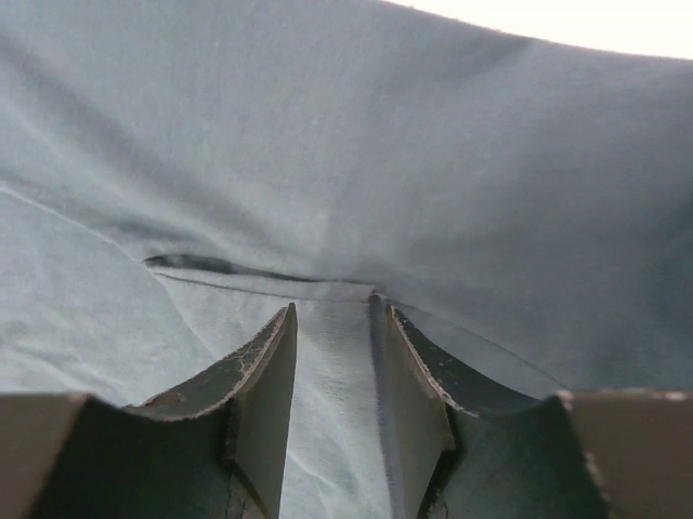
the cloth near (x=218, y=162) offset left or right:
5.3 cm left
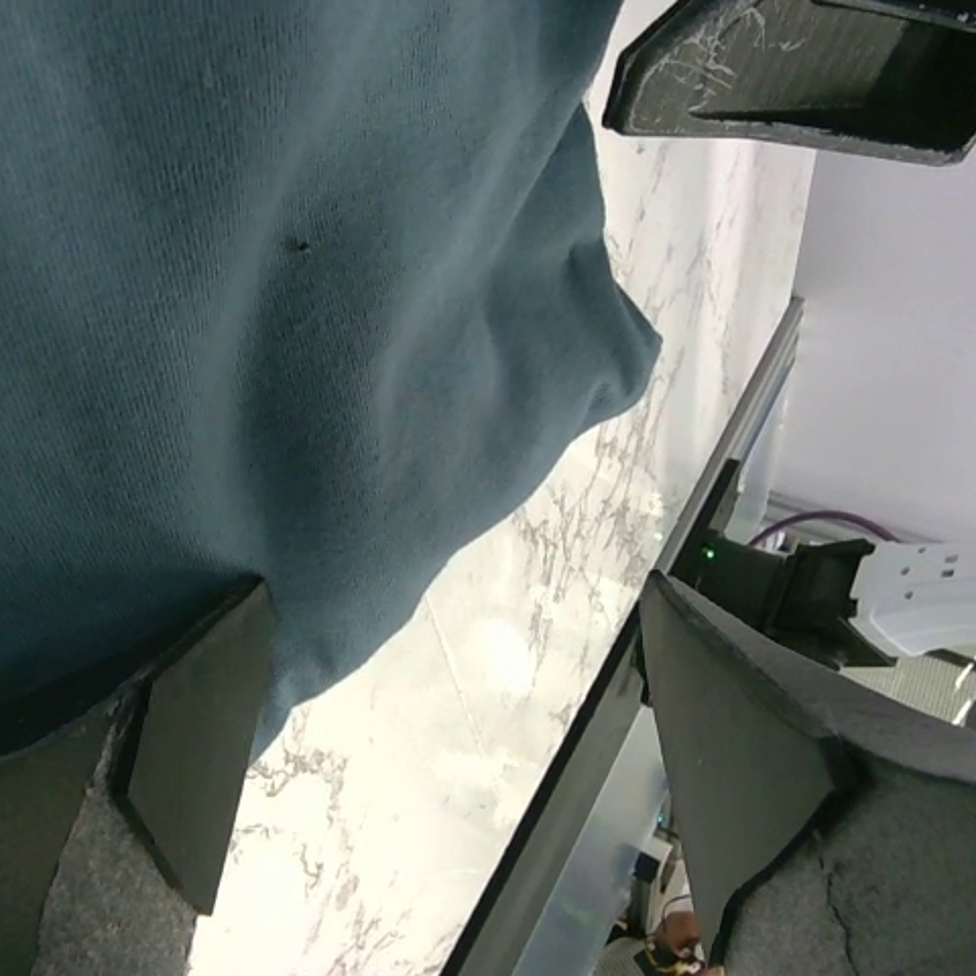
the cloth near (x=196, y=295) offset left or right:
3.3 cm left
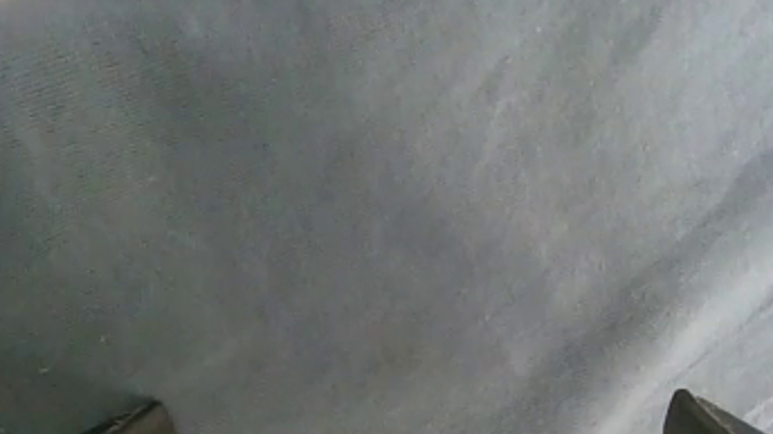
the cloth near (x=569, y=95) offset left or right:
2.8 cm right
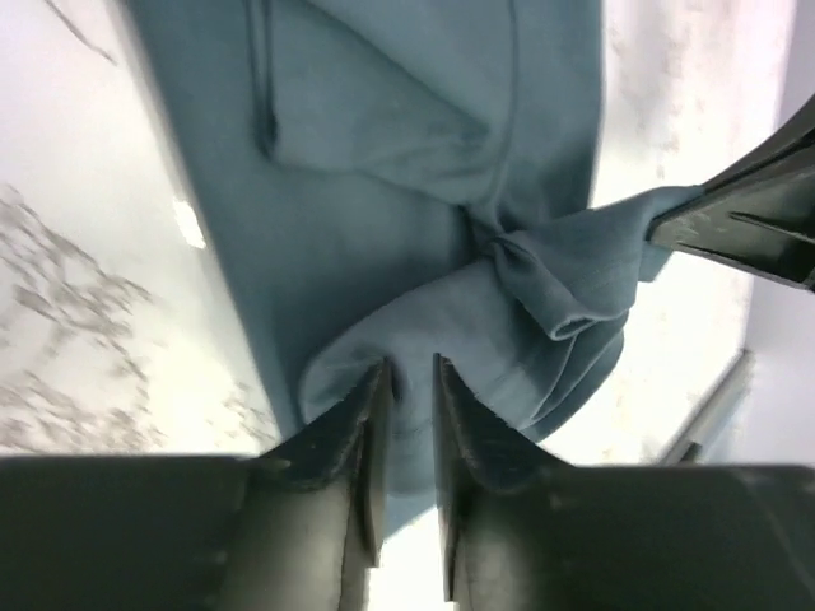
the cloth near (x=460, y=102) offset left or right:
2.1 cm right
